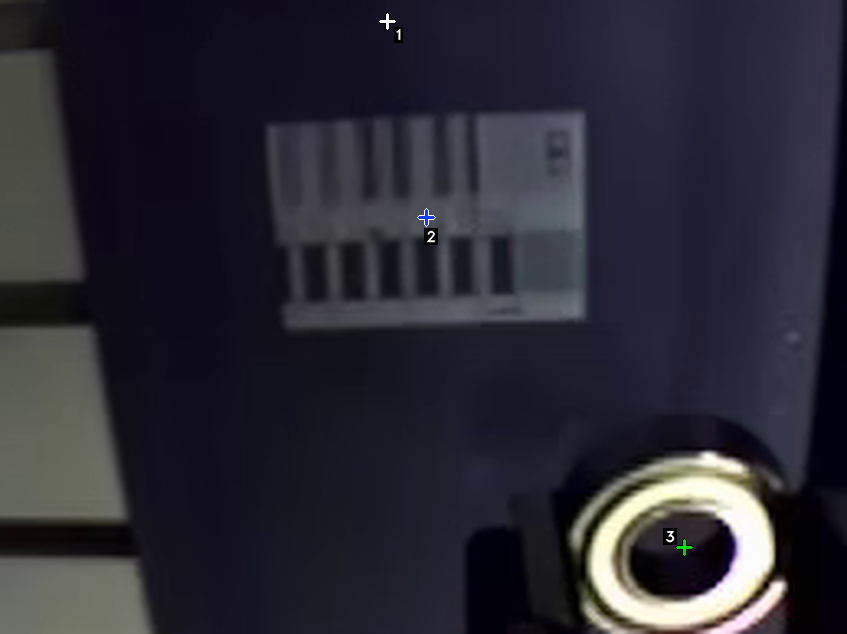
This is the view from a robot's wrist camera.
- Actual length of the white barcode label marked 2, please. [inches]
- roughly 2.0 in
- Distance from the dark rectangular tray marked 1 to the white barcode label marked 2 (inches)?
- roughly 1.3 in
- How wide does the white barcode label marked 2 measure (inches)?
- roughly 1.4 in
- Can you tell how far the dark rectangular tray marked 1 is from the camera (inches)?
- roughly 7.3 in
